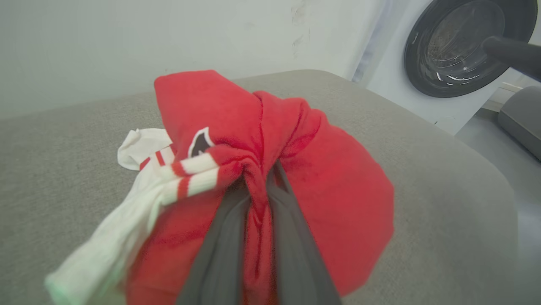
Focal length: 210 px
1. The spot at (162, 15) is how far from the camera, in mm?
419
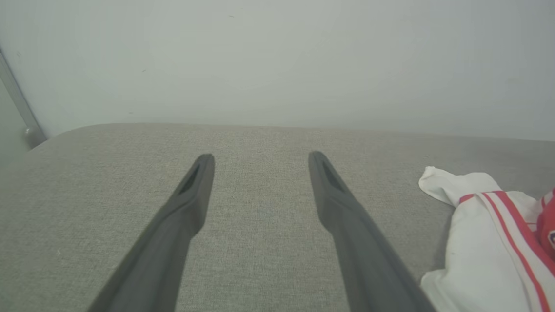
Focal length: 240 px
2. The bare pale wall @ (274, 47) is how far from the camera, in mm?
503
